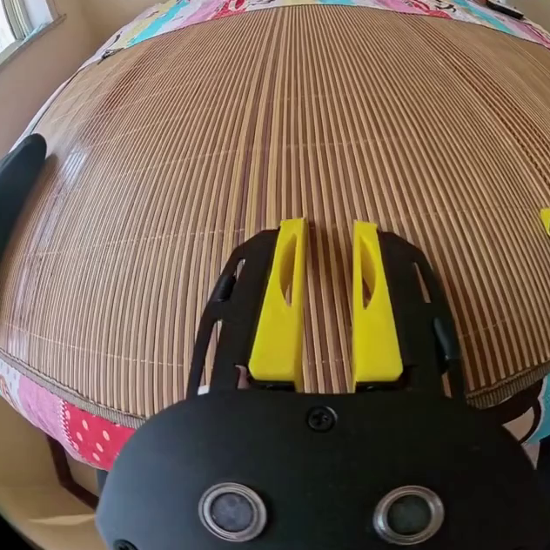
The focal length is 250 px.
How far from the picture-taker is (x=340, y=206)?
7.24 inches

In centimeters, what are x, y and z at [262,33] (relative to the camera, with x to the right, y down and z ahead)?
(-5.9, -48.8, 35.4)

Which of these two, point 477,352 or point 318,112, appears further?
point 318,112

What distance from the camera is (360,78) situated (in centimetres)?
24.4

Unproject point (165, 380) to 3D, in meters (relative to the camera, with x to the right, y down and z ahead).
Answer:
(-0.082, 0.078, 0.169)

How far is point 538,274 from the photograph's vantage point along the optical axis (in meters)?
0.126

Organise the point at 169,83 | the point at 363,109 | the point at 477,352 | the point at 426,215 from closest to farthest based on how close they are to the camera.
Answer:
the point at 477,352, the point at 426,215, the point at 363,109, the point at 169,83

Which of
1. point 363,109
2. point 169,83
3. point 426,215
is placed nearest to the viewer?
point 426,215

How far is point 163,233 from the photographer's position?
0.699 feet

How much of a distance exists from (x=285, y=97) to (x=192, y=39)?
43.0 cm

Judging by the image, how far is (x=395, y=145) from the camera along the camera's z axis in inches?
7.72

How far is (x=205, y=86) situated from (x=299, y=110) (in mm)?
178

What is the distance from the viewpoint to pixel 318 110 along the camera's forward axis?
232 mm

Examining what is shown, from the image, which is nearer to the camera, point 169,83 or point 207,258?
point 207,258

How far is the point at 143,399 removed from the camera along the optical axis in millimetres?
170

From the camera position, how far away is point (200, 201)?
0.707ft

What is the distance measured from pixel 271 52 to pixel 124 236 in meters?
0.369

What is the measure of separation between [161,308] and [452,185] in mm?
268

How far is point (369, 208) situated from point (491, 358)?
0.480 feet

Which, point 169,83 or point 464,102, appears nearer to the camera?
point 464,102

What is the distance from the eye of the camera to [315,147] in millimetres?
211

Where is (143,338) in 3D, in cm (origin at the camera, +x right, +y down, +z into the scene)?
(-10.5, 5.2, 18.4)

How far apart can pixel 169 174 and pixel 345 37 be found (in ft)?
1.344
